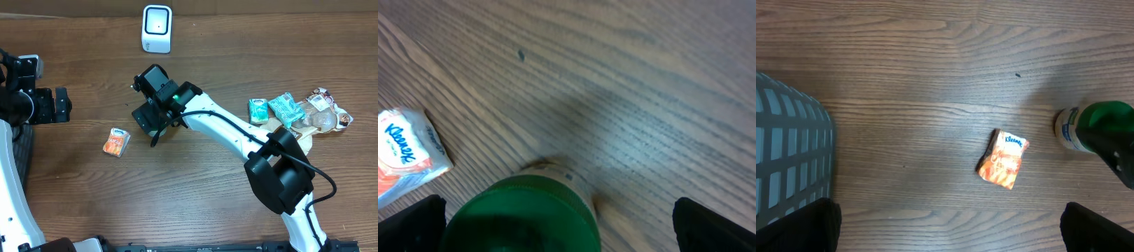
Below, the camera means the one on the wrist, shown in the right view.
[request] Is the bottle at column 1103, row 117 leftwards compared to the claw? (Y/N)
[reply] N.
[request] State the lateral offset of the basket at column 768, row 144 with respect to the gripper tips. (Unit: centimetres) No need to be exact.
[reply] 13 centimetres left.
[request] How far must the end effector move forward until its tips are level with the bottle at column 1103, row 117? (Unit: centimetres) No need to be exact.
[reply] 18 centimetres.
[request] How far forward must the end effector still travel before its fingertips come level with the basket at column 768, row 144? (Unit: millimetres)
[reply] 77 millimetres.
